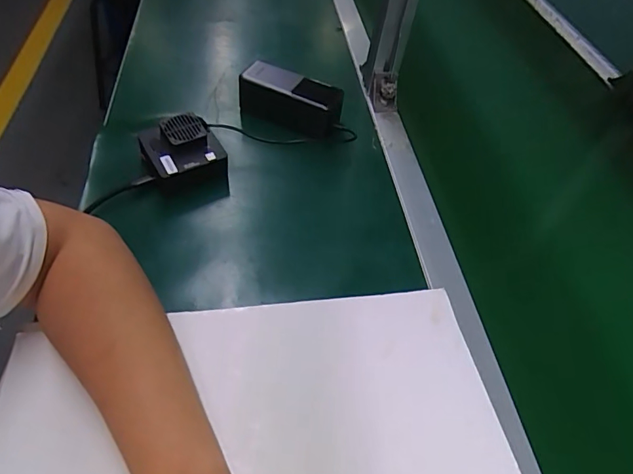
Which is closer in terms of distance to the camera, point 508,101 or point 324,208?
point 324,208

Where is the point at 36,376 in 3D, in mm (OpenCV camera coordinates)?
(-218, 108, 348)

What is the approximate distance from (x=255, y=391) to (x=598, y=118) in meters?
0.75

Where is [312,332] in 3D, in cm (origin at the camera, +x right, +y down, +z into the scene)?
(-0.3, 8.5, 40.2)

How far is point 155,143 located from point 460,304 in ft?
1.16

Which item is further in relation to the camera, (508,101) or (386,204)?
(508,101)

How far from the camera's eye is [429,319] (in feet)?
1.37

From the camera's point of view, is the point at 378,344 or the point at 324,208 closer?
the point at 378,344

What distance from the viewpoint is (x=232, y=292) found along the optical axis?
0.42m

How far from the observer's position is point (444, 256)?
46.1cm

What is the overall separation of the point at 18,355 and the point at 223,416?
17.1 centimetres

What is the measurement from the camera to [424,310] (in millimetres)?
424

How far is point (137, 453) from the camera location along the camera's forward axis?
0.956 feet

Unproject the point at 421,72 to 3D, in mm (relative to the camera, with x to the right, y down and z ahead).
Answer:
(167, -263, 724)

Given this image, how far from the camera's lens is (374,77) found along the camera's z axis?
2.087 ft

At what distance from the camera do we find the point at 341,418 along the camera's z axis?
1.185ft

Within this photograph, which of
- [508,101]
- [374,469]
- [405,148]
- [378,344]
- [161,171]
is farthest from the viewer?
[508,101]

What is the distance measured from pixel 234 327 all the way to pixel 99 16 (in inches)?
62.12

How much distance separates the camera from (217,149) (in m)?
0.50

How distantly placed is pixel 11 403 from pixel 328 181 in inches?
14.37

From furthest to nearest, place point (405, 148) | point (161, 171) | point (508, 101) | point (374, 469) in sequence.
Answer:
point (508, 101) → point (405, 148) → point (161, 171) → point (374, 469)

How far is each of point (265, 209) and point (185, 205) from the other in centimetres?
8.7

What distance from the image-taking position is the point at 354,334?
40.6cm
